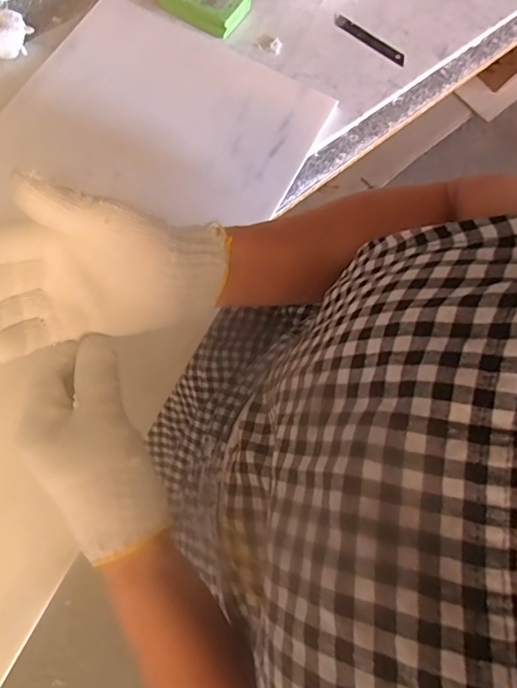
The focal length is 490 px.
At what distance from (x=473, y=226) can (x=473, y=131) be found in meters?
1.477

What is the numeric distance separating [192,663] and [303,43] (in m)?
0.591

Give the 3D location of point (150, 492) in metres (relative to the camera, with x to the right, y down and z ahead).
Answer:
(-0.065, 0.082, 0.291)

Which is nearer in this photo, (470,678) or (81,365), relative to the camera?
(470,678)

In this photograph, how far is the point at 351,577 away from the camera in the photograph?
0.182 m

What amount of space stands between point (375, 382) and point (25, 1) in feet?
2.028

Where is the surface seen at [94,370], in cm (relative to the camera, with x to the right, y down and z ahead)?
(-10.3, 1.5, 29.5)

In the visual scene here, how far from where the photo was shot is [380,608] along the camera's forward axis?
0.177 m

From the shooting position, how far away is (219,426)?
429 millimetres

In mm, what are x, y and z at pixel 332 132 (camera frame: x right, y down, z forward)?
(79, -236, 528)

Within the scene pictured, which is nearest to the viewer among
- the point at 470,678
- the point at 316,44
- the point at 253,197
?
the point at 470,678

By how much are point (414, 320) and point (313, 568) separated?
9.8 cm

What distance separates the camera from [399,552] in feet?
0.594

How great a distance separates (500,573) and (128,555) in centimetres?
18.1

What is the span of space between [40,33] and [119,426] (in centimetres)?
49.1

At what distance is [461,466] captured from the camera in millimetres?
180

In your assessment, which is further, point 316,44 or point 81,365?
point 316,44

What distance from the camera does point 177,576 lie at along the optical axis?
29.4cm

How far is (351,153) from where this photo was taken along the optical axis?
54.0 centimetres

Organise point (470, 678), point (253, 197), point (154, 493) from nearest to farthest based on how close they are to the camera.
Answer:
1. point (470, 678)
2. point (154, 493)
3. point (253, 197)

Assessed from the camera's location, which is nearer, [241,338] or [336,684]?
[336,684]

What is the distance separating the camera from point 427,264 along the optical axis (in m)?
0.219

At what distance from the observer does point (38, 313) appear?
0.952 feet
